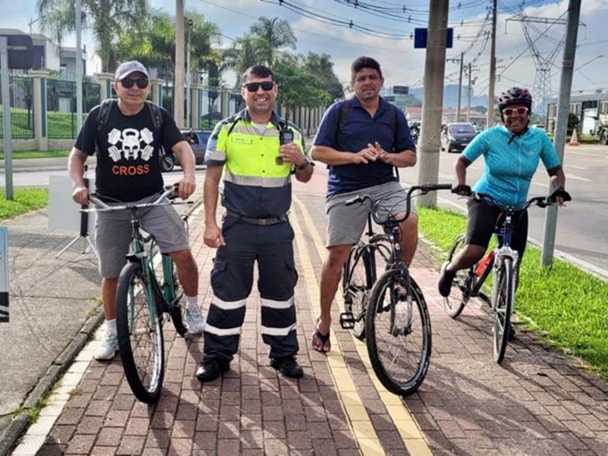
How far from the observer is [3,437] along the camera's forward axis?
365 centimetres

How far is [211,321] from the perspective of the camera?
466cm

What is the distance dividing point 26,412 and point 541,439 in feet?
9.43

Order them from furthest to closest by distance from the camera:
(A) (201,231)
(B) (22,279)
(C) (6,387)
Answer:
(A) (201,231)
(B) (22,279)
(C) (6,387)

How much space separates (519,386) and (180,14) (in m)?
22.3

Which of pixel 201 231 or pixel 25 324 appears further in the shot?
pixel 201 231

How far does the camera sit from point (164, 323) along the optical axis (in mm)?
5139

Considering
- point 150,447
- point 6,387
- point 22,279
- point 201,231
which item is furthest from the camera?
point 201,231

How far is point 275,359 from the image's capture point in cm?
480

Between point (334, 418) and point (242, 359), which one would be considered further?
point (242, 359)

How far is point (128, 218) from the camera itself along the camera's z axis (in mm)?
4804

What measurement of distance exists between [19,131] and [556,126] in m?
26.2

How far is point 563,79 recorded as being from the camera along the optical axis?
790cm

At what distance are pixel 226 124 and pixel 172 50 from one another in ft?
164

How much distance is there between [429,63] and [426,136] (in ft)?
4.33

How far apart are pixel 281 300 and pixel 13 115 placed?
89.6ft

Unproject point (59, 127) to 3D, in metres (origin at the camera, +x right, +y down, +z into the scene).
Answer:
(-10.75, -4.41, 31.04)

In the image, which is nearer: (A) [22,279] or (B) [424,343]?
(B) [424,343]

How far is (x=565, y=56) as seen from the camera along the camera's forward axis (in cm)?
790

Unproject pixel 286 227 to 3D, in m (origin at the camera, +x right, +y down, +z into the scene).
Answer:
(-0.12, 0.00, 4.63)

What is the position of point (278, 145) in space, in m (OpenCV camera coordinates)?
(-0.16, -0.52, 4.46)

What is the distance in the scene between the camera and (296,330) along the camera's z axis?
536cm

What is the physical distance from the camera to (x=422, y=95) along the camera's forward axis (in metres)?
13.1
